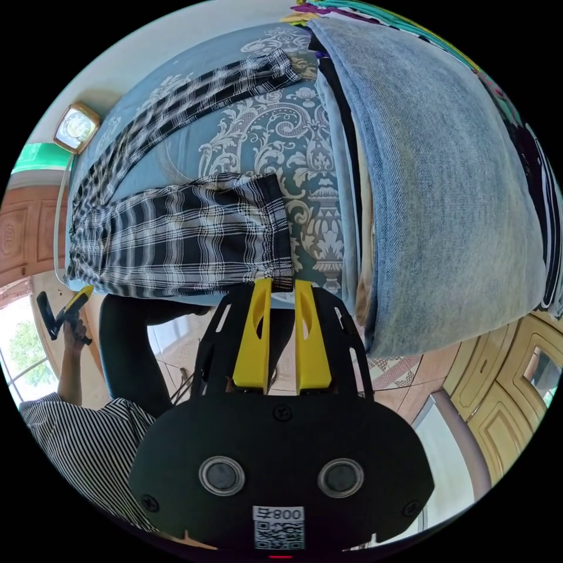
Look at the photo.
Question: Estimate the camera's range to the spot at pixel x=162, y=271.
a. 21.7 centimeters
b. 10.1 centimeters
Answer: a

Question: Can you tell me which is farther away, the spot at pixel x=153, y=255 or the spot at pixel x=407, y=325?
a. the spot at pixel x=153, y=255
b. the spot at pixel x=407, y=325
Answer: a

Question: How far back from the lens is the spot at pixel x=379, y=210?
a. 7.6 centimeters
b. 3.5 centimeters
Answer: a

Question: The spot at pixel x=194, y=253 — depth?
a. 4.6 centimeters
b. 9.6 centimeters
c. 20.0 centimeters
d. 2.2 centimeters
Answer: c

